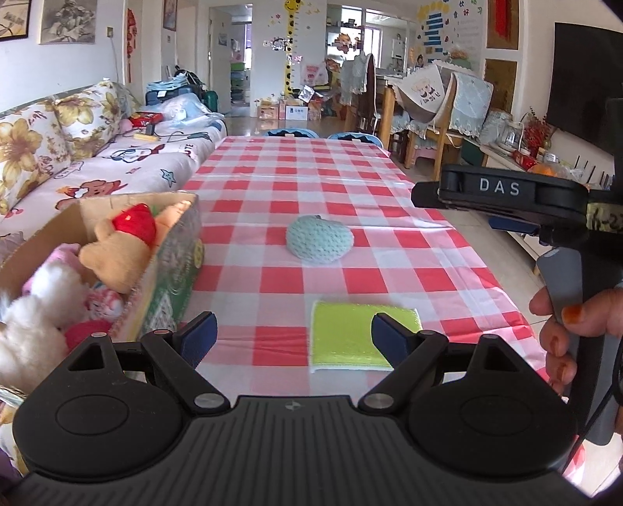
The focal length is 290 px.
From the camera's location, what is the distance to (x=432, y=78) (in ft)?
4.965

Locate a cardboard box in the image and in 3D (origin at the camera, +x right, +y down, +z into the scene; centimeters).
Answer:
(171, 280), at (-12.1, 3.3, 26.5)

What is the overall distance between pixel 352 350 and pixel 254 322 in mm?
106

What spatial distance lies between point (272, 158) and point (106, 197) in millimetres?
529

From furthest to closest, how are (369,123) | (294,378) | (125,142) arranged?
(369,123) → (125,142) → (294,378)

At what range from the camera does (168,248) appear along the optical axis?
0.833 ft

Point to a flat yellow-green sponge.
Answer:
(351,335)

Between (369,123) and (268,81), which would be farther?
(268,81)

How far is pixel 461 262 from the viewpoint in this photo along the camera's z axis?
40.3 cm

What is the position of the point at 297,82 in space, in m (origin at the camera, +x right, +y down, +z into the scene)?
(0.024, -2.337, 3.673)

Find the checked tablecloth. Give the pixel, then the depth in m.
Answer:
[351,187], 0.630 m

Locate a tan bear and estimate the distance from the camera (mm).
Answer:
(113, 257), 230 mm

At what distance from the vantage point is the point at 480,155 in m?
1.527

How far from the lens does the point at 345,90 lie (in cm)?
236.0

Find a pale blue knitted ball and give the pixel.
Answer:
(319, 241)

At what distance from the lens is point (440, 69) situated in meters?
1.459

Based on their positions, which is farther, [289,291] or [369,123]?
[369,123]

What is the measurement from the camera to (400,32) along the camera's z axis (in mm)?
4144

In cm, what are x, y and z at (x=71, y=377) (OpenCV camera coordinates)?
(-6.1, 3.6, 5.5)

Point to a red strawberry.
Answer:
(134, 224)

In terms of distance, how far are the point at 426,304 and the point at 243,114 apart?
15.129 ft

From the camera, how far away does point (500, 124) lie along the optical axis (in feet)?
4.531

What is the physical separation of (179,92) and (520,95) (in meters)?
2.279
